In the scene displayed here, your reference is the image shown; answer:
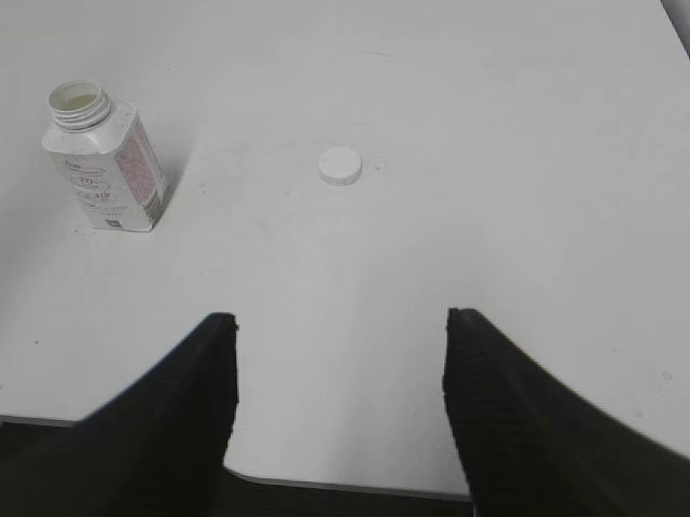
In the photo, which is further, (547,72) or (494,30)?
(494,30)

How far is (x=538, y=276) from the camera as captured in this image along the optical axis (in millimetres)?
408

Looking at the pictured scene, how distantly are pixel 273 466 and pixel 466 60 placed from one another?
1.472ft

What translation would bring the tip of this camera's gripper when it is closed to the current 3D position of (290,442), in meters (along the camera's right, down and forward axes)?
(-0.035, 0.105, 0.219)

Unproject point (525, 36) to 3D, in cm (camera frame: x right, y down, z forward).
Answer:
(19.9, -22.8, 59.7)

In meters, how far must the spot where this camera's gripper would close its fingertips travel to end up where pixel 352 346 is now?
0.263

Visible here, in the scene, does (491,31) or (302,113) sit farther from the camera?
(491,31)

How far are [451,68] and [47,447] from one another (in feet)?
1.837

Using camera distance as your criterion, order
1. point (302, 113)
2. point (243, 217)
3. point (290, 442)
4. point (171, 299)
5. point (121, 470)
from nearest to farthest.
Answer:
point (121, 470) → point (290, 442) → point (171, 299) → point (243, 217) → point (302, 113)

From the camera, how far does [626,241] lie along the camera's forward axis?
424mm

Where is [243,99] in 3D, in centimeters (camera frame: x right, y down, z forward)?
(-10.8, -14.5, 55.0)

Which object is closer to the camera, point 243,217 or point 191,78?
point 243,217

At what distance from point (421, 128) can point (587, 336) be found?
244mm

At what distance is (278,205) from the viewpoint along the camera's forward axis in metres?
0.462

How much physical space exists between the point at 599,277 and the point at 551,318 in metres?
0.056

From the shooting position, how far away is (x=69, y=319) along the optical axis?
15.74 inches

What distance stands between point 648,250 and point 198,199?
373 mm

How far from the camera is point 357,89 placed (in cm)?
55.3

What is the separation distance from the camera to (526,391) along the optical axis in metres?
0.084

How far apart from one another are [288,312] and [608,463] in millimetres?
341

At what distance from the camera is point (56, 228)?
1.491ft

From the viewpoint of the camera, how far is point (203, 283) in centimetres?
41.5

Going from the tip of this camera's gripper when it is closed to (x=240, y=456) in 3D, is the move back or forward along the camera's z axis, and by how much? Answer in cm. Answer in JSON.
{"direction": "forward", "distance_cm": 21.5}

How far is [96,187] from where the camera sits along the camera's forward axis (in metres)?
0.399

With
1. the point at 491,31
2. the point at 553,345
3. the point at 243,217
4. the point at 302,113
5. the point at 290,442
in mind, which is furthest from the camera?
the point at 491,31

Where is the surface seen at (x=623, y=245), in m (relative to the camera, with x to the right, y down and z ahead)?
(0.219, 0.005, 0.423)

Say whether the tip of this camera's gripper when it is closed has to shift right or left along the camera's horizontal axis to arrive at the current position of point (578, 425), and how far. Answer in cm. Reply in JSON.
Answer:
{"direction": "right", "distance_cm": 3.3}
